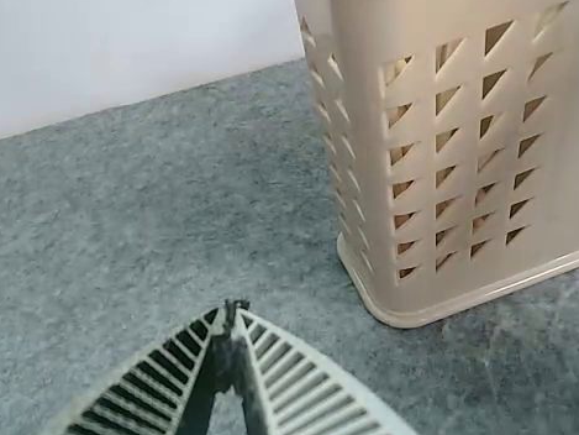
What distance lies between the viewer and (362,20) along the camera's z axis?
157 millimetres

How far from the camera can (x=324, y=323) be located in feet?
0.864

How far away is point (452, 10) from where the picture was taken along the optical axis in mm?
159

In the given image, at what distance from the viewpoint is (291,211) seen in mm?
325

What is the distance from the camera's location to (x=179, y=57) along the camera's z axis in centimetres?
45.0

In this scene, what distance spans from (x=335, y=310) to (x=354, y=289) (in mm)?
15

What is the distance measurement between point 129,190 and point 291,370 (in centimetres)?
29.2

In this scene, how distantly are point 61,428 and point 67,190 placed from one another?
0.330 metres

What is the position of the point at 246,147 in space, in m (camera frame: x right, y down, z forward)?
(-0.030, -0.048, 0.382)

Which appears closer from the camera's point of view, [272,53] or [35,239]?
[35,239]

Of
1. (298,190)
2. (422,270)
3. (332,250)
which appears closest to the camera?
(422,270)

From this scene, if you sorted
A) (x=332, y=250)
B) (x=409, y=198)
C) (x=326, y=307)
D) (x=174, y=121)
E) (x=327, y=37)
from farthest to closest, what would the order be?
(x=174, y=121) → (x=332, y=250) → (x=326, y=307) → (x=409, y=198) → (x=327, y=37)

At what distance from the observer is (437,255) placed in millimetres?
229

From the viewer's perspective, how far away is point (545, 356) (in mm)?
232

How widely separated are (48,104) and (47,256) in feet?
0.579

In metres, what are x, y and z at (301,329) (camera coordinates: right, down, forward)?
(0.006, 0.053, 0.263)

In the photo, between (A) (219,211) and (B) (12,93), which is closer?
(A) (219,211)

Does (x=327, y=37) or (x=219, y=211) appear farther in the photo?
(x=219, y=211)

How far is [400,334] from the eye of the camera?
0.826ft

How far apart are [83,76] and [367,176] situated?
33.0 centimetres

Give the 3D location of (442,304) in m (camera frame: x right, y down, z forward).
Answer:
(0.067, 0.038, 0.252)

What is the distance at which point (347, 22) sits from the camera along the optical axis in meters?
0.160

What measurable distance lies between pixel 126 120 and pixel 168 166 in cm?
8.5
